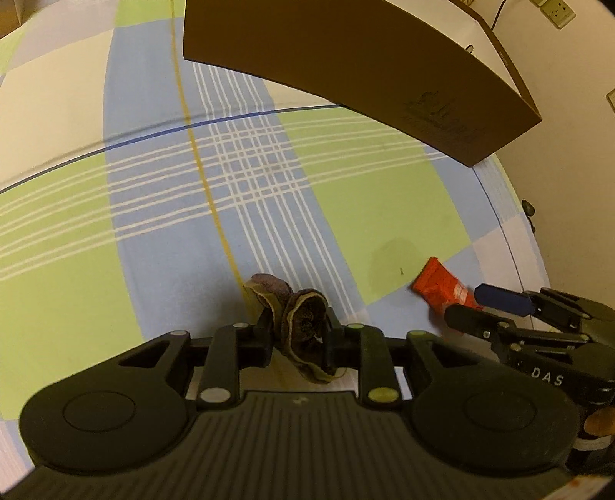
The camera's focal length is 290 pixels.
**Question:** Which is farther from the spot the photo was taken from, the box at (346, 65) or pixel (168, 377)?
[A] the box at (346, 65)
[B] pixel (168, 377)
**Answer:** [A] the box at (346, 65)

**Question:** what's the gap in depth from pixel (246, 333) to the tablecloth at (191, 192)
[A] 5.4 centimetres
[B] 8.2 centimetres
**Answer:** [B] 8.2 centimetres

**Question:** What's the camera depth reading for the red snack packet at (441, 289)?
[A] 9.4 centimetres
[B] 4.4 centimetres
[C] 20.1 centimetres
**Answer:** [C] 20.1 centimetres

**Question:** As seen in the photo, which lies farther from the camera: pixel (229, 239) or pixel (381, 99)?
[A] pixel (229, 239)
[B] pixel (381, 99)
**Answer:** [B] pixel (381, 99)

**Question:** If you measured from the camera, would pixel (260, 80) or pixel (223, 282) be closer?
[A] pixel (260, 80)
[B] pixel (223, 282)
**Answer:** [B] pixel (223, 282)

